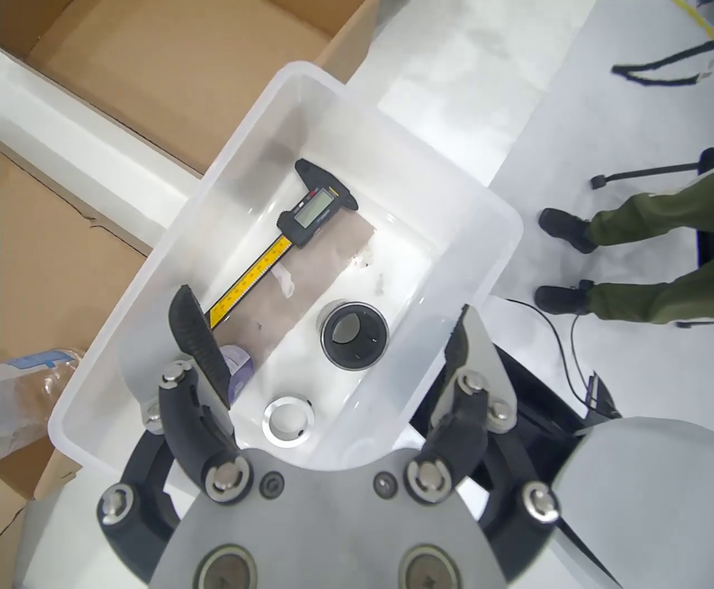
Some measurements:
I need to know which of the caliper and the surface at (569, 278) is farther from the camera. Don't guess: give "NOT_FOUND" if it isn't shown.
The surface at (569, 278) is further away.

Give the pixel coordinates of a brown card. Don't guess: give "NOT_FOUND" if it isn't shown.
(334, 251)

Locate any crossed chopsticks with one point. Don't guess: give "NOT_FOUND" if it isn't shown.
NOT_FOUND

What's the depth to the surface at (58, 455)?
It's 0.182 m away.

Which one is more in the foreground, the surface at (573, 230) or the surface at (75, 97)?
The surface at (75, 97), I think.

